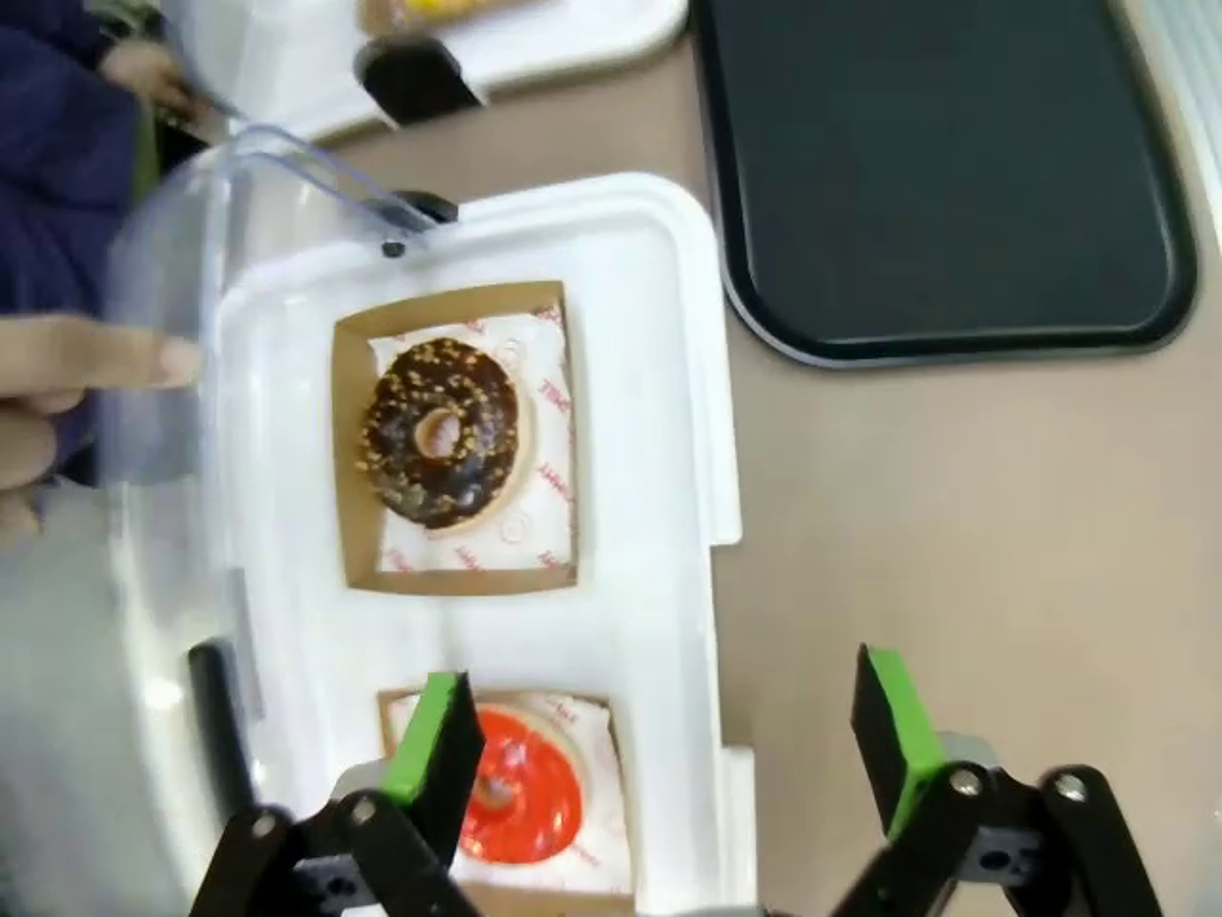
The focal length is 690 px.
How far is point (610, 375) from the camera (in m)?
0.337
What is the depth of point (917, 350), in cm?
30.8
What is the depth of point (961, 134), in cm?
30.1
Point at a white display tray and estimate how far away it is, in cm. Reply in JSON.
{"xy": [625, 639], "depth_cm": 33.5}
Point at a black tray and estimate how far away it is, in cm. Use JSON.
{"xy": [948, 182], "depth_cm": 30.4}
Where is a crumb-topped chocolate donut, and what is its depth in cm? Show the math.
Location: (440, 430)
Endpoints: (401, 515), (482, 353)
Span in the image = √((482 - 401)² + (515 - 353)²) = 181 px
Actual span ≈ 8.9 cm
Depth = focal length · actual span / span in the image = 690 · 8.9 / 181 = 33.9 cm
